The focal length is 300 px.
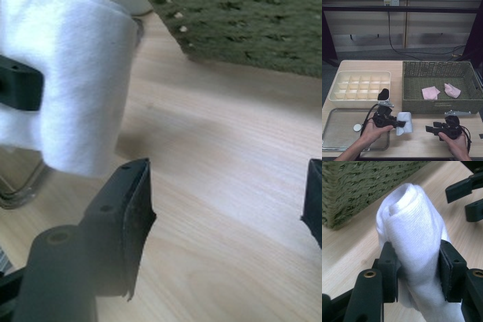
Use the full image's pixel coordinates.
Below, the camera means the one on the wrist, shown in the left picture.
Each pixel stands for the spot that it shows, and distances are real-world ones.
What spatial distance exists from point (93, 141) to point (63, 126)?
16mm

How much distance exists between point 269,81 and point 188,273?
11.9cm

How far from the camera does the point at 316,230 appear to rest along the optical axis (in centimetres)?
8.9

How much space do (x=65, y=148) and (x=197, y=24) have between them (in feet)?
0.36

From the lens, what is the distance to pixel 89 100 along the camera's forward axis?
0.492ft

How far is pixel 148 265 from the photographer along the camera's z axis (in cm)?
16.6

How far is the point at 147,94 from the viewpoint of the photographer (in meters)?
0.23

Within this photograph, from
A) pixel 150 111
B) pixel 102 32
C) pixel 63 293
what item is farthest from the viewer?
pixel 150 111

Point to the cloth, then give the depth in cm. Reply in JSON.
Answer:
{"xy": [62, 80], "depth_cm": 14.6}

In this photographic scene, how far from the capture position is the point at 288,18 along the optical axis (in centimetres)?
13.3

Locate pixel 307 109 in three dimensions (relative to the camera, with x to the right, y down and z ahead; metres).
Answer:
(0.079, -0.028, 0.150)

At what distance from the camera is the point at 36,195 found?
25.3 centimetres

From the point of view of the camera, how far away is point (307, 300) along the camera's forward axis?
0.12m

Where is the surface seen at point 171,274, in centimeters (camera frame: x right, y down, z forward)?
(0.6, 5.9, 15.6)

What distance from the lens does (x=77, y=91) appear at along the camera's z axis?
147 mm

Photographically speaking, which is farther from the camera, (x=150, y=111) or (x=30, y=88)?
(x=150, y=111)

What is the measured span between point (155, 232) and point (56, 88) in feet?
0.30

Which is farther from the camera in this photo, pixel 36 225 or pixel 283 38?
pixel 36 225
